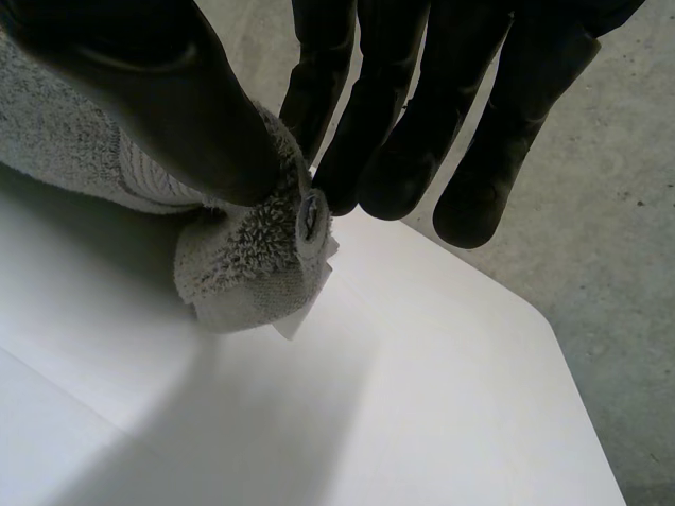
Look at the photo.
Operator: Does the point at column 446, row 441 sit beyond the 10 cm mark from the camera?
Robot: yes
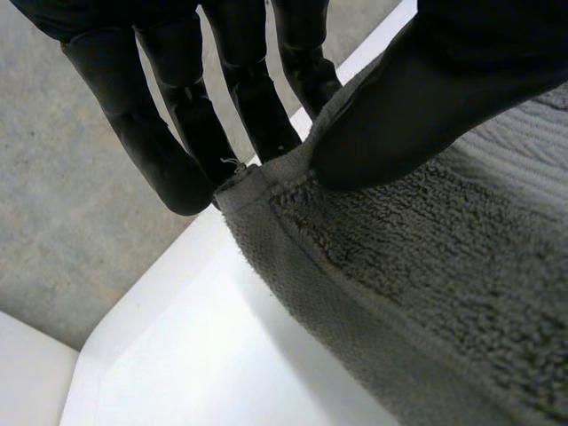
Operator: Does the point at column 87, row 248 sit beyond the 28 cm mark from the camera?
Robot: yes
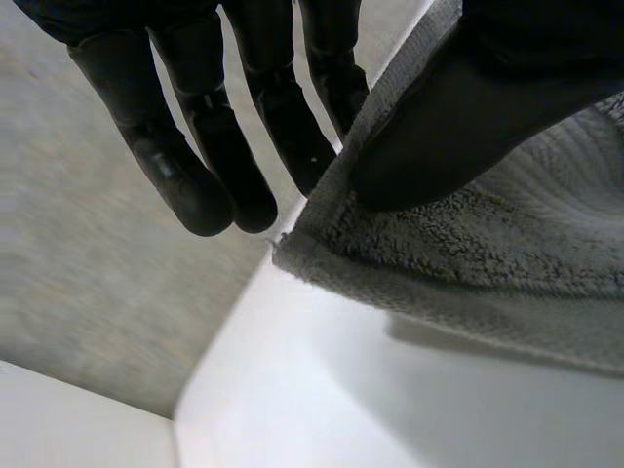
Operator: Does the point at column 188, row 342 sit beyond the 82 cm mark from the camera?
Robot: no
